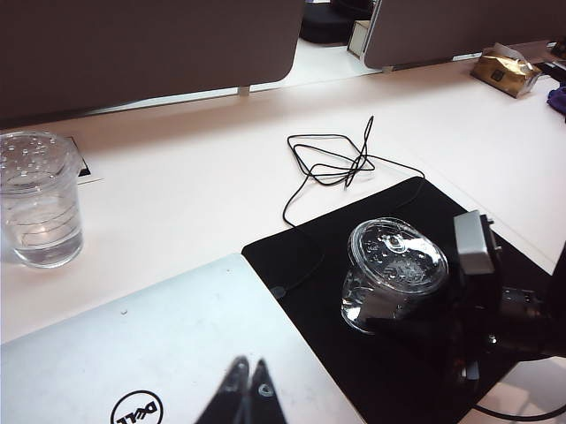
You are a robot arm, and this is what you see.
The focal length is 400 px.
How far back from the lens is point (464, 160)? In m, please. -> 0.754 m
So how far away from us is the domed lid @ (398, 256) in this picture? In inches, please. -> 15.2 in
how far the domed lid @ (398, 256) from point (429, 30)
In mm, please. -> 775 mm
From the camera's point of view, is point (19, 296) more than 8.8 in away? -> yes
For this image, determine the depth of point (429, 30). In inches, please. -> 37.7 in
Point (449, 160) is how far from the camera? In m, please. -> 0.748 m
